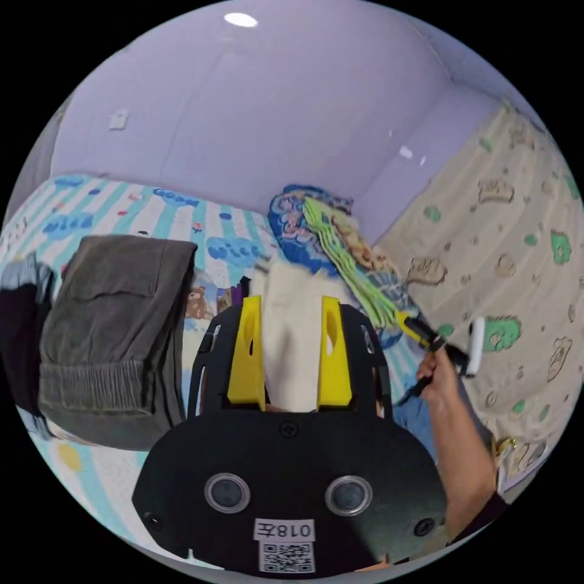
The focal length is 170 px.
distance the spot at pixel 234,280 to the spot at pixel 379,220 (millimetres) = 1105
depth reading for the spot at pixel 399,298 (millimetres) = 770
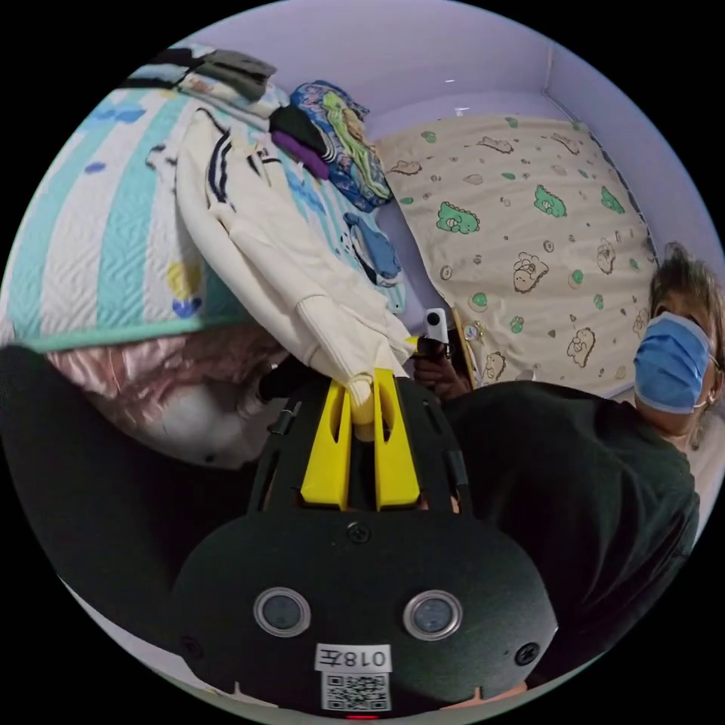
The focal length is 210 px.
distance the spot at pixel 495,200 to the spot at pixel 490,322 (millimetres) = 807
depth reading for the spot at pixel 495,200 (millimetres) = 929
